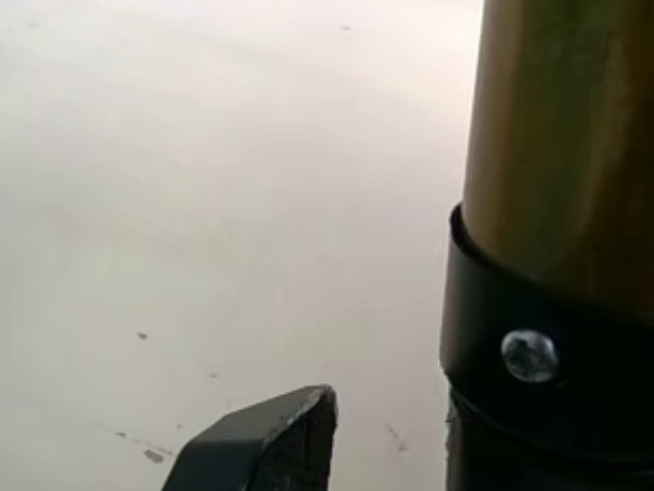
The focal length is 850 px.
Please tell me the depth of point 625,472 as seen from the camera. 7.7 cm
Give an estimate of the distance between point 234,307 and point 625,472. 16.0 cm
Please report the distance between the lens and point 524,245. 7.3 cm
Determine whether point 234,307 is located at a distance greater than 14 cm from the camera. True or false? true
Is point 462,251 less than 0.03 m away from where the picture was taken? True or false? false
